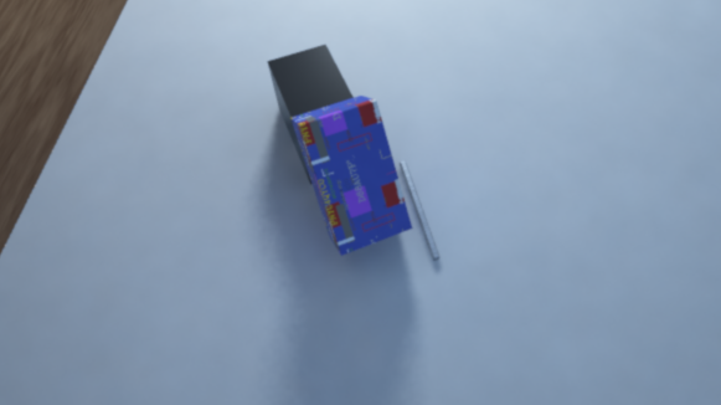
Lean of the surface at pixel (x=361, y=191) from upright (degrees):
41
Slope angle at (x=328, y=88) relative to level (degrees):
0
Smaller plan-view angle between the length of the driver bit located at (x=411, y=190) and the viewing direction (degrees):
9
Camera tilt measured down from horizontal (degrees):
59
